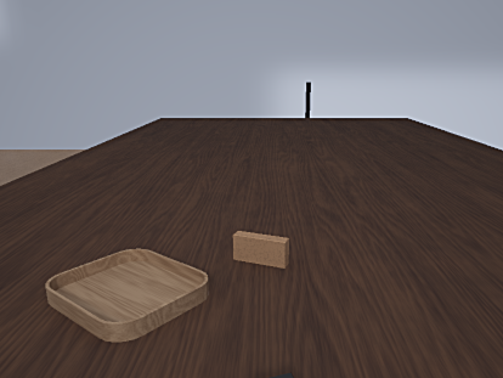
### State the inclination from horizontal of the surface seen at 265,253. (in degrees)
90 deg

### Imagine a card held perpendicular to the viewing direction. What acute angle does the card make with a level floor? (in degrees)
75 deg

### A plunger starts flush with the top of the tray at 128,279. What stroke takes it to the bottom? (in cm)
1 cm

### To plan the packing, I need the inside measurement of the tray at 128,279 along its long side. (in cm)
11 cm

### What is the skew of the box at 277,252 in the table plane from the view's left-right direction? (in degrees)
23 deg

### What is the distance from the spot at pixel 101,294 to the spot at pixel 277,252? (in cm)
16 cm

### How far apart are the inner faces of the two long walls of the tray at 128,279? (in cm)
9 cm

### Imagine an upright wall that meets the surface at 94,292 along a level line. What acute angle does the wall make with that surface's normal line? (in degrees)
0 deg

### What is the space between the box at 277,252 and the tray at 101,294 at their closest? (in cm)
6 cm

